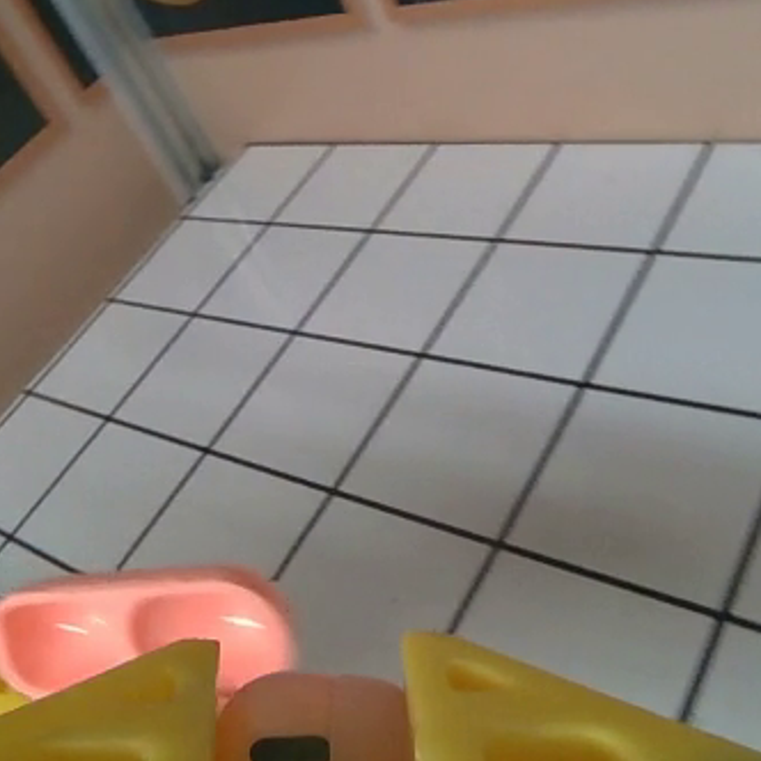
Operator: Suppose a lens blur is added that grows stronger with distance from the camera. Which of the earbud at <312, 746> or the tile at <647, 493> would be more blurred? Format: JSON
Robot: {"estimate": "the tile"}
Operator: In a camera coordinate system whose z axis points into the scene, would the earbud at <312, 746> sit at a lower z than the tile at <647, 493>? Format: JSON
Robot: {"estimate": "yes"}
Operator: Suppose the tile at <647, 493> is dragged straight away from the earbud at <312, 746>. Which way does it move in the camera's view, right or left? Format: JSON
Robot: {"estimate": "right"}
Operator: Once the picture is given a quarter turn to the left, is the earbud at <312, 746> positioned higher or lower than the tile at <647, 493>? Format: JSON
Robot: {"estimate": "lower"}
